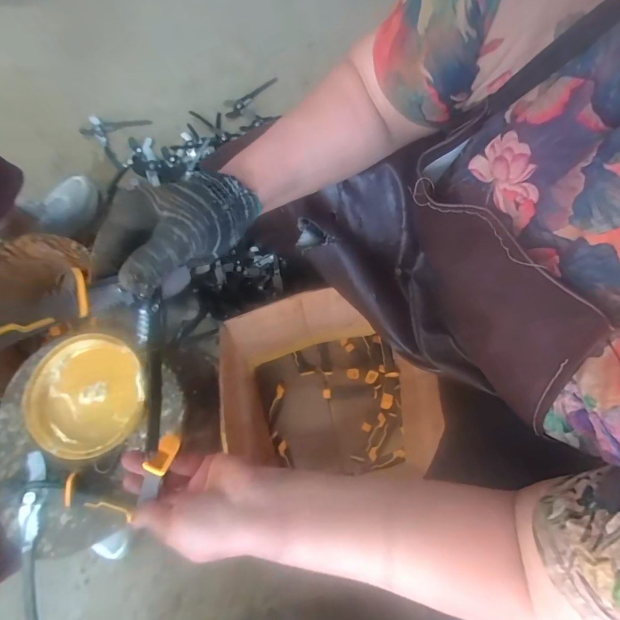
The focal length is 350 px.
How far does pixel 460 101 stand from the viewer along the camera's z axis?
26.7 centimetres

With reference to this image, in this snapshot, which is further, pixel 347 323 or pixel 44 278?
pixel 44 278

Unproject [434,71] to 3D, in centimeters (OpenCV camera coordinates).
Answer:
(9.0, -17.1, 25.1)

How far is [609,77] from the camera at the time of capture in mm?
169

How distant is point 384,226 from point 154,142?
2.307 feet

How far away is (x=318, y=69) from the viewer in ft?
3.099

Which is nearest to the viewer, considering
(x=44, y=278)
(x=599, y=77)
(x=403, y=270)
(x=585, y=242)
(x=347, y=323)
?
(x=599, y=77)

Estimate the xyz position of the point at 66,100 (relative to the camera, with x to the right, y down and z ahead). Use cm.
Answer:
(-71.4, -61.6, 102.2)

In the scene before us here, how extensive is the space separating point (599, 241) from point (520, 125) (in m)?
0.080

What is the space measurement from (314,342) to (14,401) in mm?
424

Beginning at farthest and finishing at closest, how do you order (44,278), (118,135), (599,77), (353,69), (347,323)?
(118,135)
(44,278)
(347,323)
(353,69)
(599,77)

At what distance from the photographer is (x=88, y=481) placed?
1.232 ft

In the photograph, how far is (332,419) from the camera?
671 millimetres

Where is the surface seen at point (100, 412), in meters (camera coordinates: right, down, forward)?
(-0.234, 0.115, 0.389)

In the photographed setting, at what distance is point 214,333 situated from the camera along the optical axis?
72.4cm

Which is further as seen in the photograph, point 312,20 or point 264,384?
point 312,20

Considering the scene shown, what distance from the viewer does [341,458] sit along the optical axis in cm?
65.3

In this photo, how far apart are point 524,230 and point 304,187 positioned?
0.626 ft

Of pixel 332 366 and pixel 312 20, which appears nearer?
pixel 332 366

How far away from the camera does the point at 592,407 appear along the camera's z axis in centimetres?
19.2

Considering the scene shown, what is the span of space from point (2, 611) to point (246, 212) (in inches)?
36.91

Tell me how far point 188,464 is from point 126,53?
1524 mm

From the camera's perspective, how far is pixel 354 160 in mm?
346
